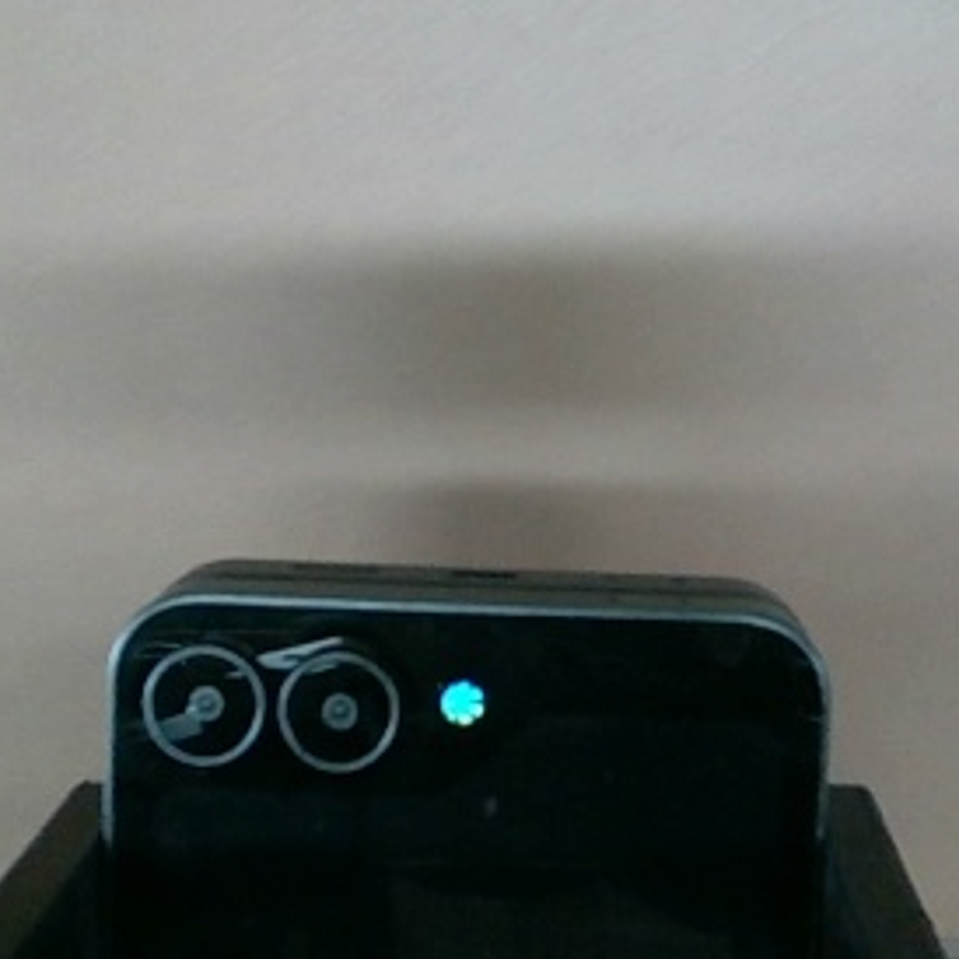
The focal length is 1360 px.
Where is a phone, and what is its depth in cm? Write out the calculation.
Location: (463, 834)
Edges: (110, 854), (820, 854)
Span in the image = 820 - 110 = 710 px
Real span: about 6.9 cm
Depth = focal length * real span / span in the image = 1360 * 6.9 / 710 = 13.2 cm
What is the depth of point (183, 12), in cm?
23.1
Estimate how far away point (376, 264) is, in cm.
23.6
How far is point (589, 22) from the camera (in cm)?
22.9
